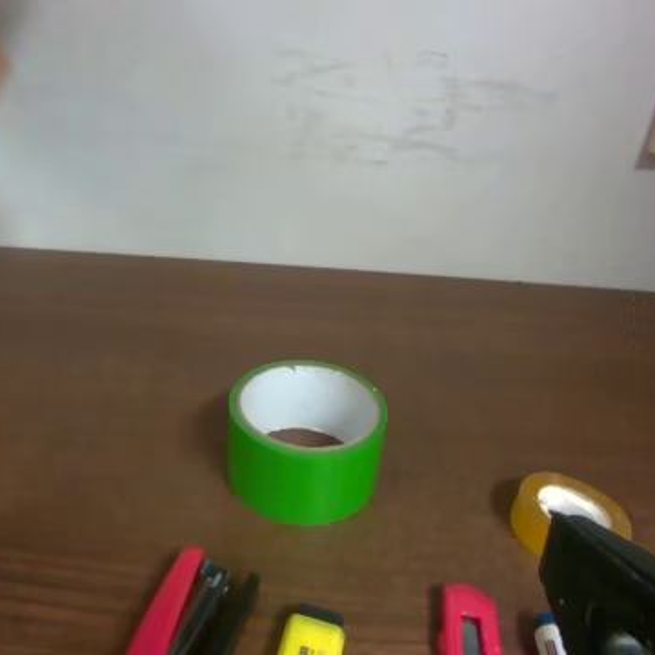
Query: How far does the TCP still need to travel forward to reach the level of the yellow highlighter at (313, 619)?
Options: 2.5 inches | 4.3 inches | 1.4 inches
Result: 4.3 inches
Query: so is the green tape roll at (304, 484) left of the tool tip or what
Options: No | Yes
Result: No
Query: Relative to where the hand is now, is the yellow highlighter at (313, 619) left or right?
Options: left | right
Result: right
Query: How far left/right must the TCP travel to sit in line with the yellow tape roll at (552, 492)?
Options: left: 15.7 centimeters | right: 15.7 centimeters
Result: right: 15.7 centimeters
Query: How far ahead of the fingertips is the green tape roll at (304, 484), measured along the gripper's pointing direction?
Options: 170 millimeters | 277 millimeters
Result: 170 millimeters
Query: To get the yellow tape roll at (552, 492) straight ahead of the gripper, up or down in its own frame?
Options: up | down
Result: down
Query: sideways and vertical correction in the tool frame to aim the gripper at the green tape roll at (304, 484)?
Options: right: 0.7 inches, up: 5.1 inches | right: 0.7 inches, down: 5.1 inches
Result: right: 0.7 inches, down: 5.1 inches
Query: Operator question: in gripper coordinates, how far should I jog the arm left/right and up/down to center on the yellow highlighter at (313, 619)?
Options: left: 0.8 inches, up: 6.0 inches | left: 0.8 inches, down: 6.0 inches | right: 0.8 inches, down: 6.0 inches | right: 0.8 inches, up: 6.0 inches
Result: right: 0.8 inches, down: 6.0 inches
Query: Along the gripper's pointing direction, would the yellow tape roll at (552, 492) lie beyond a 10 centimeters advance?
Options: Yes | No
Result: Yes
